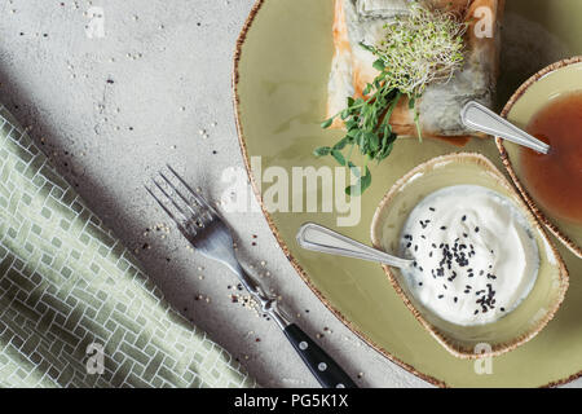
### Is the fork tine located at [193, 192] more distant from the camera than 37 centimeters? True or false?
True.

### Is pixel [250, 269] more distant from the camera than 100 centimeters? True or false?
False.

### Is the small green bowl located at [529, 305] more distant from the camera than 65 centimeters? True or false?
False.

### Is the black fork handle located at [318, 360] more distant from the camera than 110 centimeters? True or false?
False.

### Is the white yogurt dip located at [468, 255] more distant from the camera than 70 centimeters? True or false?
False.

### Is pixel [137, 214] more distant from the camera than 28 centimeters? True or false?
True.

